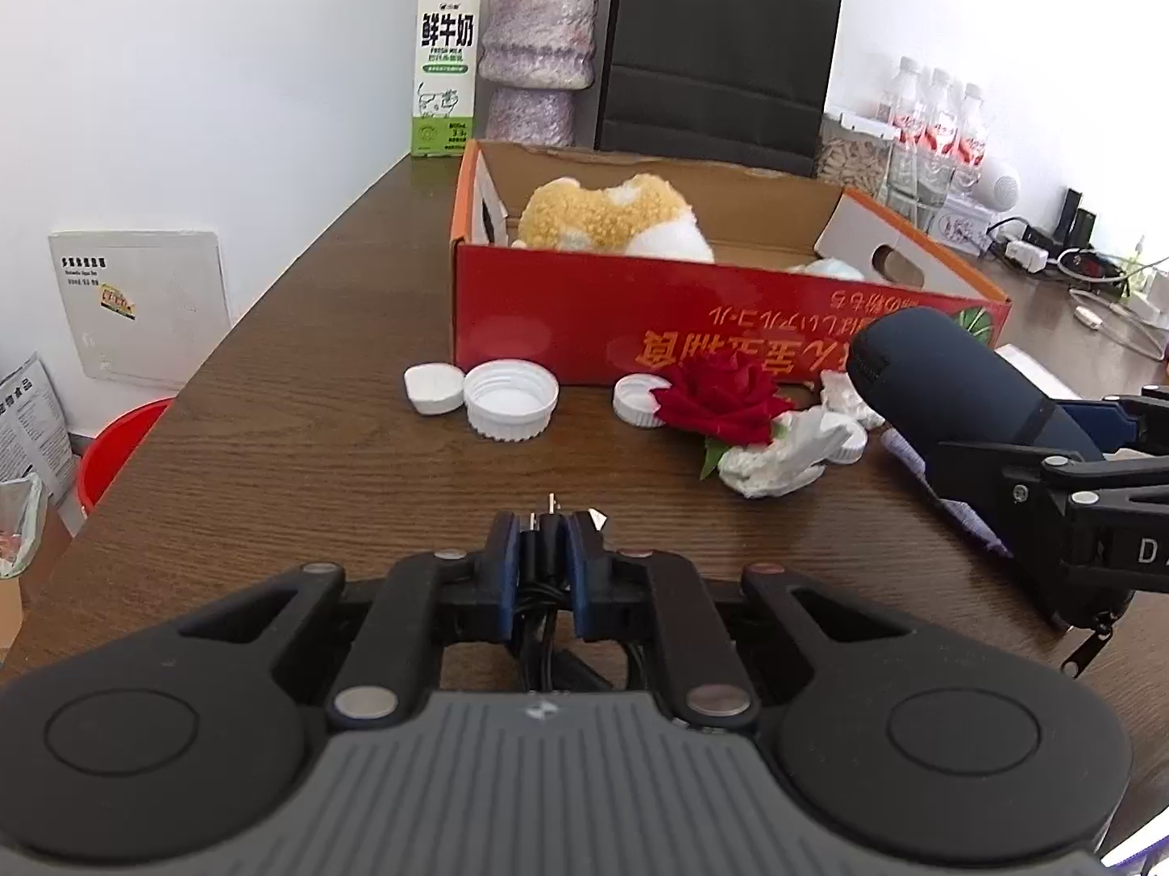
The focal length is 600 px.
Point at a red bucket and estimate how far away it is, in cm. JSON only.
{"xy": [112, 448], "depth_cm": 85.0}
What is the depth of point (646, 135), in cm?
63.6
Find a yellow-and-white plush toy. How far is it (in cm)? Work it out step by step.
Pixel: (636, 218)
Edges: (526, 205), (695, 219)
Size in pixels = sqrt((695 - 526)**2 + (219 - 205)**2) = 170 px
Actual size ~ 9.9 cm
Depth = focal length * actual size / size in pixels = 600 * 9.9 / 170 = 34.9 cm
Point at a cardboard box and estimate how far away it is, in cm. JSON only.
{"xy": [591, 317], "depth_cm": 27.1}
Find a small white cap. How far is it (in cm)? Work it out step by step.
Pixel: (434, 386)
Edges: (406, 391), (463, 385)
Size in pixels = sqrt((463 - 406)**2 + (391 - 385)**2) = 57 px
Actual size ~ 2.6 cm
Depth = focal length * actual size / size in pixels = 600 * 2.6 / 57 = 27.4 cm
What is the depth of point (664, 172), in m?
0.458
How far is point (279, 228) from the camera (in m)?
0.840
